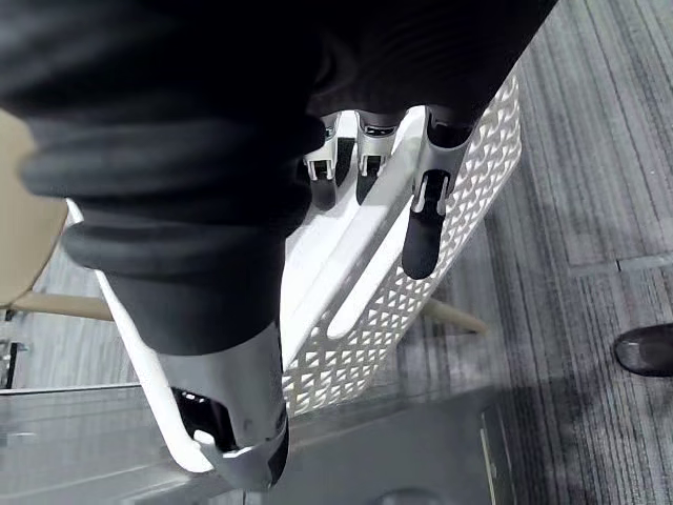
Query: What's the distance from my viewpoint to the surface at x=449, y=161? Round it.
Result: 5 inches
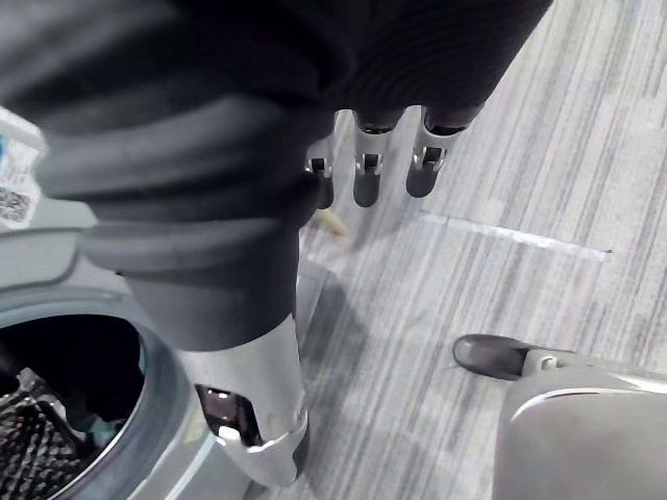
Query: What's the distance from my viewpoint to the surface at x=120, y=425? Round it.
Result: 19 inches
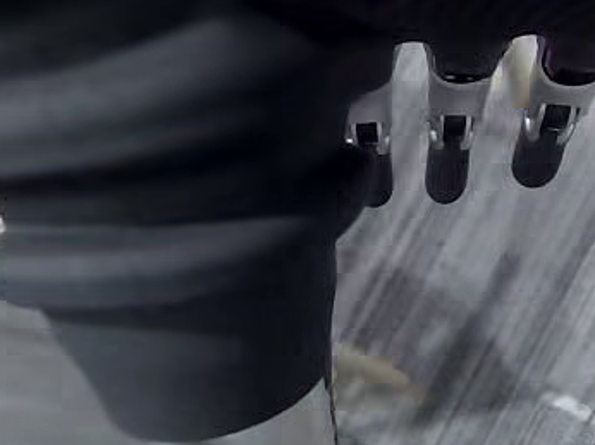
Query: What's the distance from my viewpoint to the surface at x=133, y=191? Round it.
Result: 2 inches
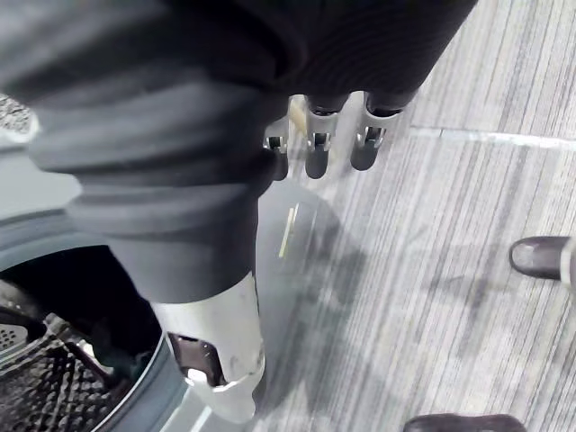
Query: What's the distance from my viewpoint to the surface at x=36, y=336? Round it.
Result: 21 inches
